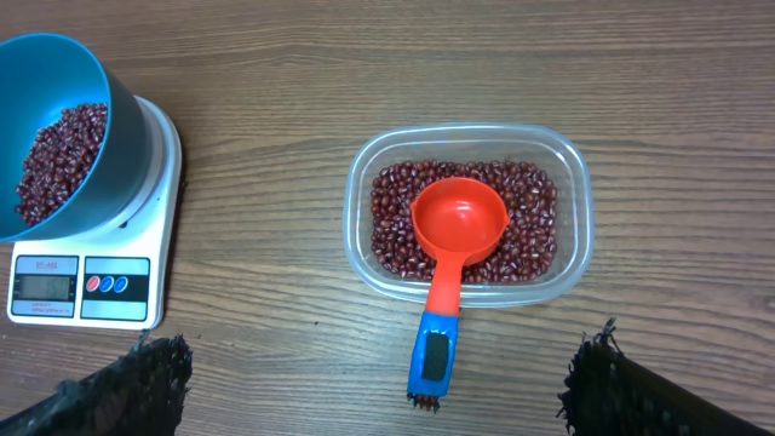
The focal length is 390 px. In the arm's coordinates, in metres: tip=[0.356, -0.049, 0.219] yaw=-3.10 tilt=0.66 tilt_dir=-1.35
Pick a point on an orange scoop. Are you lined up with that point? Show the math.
Orange scoop: at (458, 207)
Spot straight below the gripper: (418, 328)
Gap right in the image ≈ 0.028 m
Gap up in the image ≈ 0.086 m
Image right, in the arm's axes = (cos(yaw), sin(yaw)) = (cos(-3.10), sin(-3.10)) = (-0.999, -0.042)
Image up, in the arm's axes = (-sin(yaw), cos(yaw)) = (0.042, -0.999)
Move = gap right × image right + gap up × image up = 0.028 × (-0.999, -0.042) + 0.086 × (0.042, -0.999) = (-0.024, -0.087) m
Target = tip + move = (0.356, -0.049) + (-0.024, -0.087) = (0.332, -0.136) m
Distance to move = √((-0.024)² + (-0.087)²) = 0.090 m
Lined up (within 0.02 m)? 0.090 ≥ 0.02, so no
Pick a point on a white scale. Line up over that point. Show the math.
White scale: at (87, 276)
Spot straight below the gripper: (418, 328)
Gap right in the image ≈ -0.304 m
Gap up in the image ≈ 0.036 m
Image right, in the arm's axes = (cos(yaw), sin(yaw)) = (cos(-3.10), sin(-3.10)) = (-0.999, -0.042)
Image up, in the arm's axes = (-sin(yaw), cos(yaw)) = (0.042, -0.999)
Move = gap right × image right + gap up × image up = -0.304 × (-0.999, -0.042) + 0.036 × (0.042, -0.999) = (0.305, -0.023) m
Target = tip + move = (0.356, -0.049) + (0.305, -0.023) = (0.661, -0.072) m
Distance to move = √(0.305² + (-0.023)²) = 0.306 m
Lined up before moving (within 0.02 m)? 0.306 ≥ 0.02, so no
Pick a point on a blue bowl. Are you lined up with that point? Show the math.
Blue bowl: at (55, 78)
Spot straight below the gripper: (418, 328)
Gap right in the image ≈ -0.322 m
Gap up in the image ≈ 0.207 m
Image right, in the arm's axes = (cos(yaw), sin(yaw)) = (cos(-3.10), sin(-3.10)) = (-0.999, -0.042)
Image up, in the arm's axes = (-sin(yaw), cos(yaw)) = (0.042, -0.999)
Move = gap right × image right + gap up × image up = -0.322 × (-0.999, -0.042) + 0.207 × (0.042, -0.999) = (0.330, -0.193) m
Target = tip + move = (0.356, -0.049) + (0.330, -0.193) = (0.686, -0.242) m
Distance to move = √(0.330² + (-0.193)²) = 0.382 m
Lined up (within 0.02 m)? 0.382 ≥ 0.02, so no
